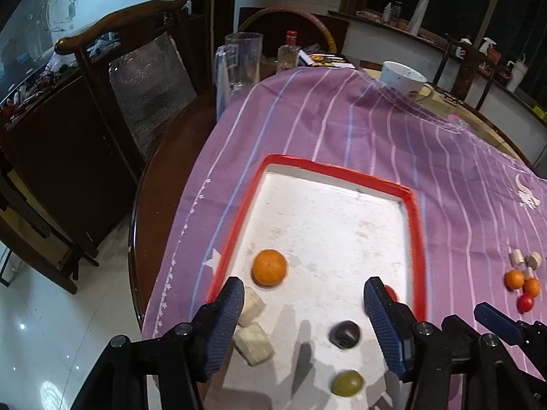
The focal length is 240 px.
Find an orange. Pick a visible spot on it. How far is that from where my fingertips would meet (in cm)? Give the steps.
Where the fingertips would meet: pixel (303, 281), depth ~ 13.1 cm
Orange: pixel (270, 263), depth ~ 21.6 cm
Ahead = object depth - fingertip depth = 21.6 - 13.1 = 8.5 cm
Right of the fingertips ~ -3.1 cm
Down from the fingertips ~ 0.6 cm
Straight-line distance = sqrt(ahead**2 + right**2 + down**2) = sqrt(8.5**2 + (-3.1)**2 + 0.6**2) = 9.1 cm
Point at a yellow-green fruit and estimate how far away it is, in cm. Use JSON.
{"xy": [347, 384], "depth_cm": 16.7}
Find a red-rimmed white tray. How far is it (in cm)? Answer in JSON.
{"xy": [343, 226], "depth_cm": 28.3}
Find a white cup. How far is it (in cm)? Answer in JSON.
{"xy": [407, 81], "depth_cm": 39.4}
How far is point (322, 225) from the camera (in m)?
0.280
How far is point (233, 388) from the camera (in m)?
0.169
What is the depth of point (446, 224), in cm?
30.7
